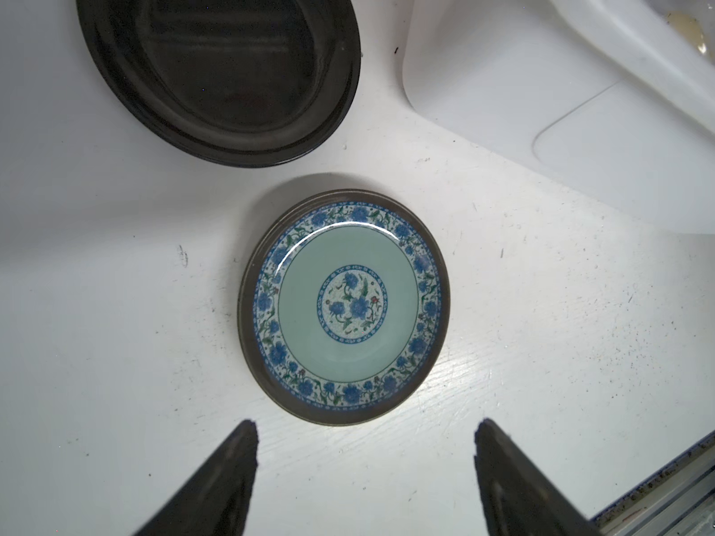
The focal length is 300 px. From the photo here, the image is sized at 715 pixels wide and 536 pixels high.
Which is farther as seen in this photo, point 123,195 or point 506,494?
point 123,195

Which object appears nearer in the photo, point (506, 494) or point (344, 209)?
point (506, 494)

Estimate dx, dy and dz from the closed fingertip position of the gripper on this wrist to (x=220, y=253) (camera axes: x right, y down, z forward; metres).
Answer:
(-0.088, -0.058, 0.099)

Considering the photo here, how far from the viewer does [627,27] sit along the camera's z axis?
0.095 meters

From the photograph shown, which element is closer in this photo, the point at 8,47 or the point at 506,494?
the point at 506,494

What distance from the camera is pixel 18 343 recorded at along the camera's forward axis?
16.6 centimetres

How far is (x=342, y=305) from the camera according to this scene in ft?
0.720

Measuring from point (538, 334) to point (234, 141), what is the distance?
0.977 feet

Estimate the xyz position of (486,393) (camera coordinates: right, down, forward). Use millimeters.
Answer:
(116, 104, 269)

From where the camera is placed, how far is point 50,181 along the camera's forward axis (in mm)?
166

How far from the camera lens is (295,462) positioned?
0.217 metres

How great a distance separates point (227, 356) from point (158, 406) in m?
0.046

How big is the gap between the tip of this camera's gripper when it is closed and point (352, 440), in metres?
0.153

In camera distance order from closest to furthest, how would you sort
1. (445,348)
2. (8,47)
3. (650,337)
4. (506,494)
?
(506,494) < (8,47) < (445,348) < (650,337)

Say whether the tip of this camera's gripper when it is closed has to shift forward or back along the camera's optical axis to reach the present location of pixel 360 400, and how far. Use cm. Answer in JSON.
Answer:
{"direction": "forward", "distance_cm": 12.4}

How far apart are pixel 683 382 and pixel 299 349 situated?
48.1cm

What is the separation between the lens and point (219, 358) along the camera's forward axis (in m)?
0.198

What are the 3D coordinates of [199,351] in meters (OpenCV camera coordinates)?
(-0.099, 0.049, 0.194)

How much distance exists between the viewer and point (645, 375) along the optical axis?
1.122 ft

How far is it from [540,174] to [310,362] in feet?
0.829

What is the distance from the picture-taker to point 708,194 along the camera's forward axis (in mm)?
208

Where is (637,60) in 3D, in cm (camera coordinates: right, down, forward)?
(10.1, -6.9, 10.4)

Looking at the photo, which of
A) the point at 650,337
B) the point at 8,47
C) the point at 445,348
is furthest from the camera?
the point at 650,337

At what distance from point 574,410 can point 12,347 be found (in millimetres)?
441

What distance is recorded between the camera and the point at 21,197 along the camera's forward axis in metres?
0.163

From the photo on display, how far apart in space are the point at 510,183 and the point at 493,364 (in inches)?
5.99

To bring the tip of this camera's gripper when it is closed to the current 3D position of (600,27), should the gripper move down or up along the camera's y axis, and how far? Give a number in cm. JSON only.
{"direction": "up", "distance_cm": 12.3}
